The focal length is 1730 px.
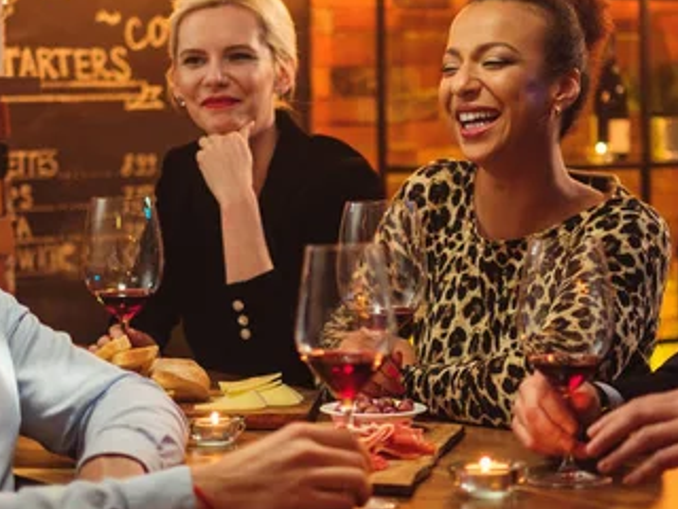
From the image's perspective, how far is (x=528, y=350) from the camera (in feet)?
6.40

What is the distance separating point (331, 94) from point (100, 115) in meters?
0.75

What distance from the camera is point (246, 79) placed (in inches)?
145

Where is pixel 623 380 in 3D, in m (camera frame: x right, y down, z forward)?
(0.37, 0.16, 2.25)

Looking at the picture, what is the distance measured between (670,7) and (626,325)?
145 inches

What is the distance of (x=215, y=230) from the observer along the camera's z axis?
3596 millimetres

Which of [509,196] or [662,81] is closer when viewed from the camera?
[509,196]

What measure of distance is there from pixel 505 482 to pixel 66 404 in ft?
1.96

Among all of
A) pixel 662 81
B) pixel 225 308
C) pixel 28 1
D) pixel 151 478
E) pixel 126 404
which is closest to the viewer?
pixel 151 478

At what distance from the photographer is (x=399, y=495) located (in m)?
1.89

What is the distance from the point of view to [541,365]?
195 cm

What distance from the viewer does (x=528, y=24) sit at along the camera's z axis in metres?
2.89

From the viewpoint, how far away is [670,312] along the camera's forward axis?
590cm

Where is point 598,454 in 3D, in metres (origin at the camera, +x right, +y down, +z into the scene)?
(0.28, 0.22, 1.87)

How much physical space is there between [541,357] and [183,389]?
740 millimetres

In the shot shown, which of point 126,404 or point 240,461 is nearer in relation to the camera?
point 240,461

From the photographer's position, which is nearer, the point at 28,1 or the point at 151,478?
the point at 151,478

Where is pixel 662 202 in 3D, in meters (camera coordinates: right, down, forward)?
(1.09, -0.18, 5.83)

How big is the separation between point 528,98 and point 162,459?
1088mm

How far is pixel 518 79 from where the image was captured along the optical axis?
2861mm

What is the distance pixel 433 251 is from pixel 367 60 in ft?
8.21

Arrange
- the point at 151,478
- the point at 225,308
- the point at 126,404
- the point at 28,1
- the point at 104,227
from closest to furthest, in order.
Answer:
the point at 151,478 < the point at 126,404 < the point at 104,227 < the point at 225,308 < the point at 28,1

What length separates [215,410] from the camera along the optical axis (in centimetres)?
239
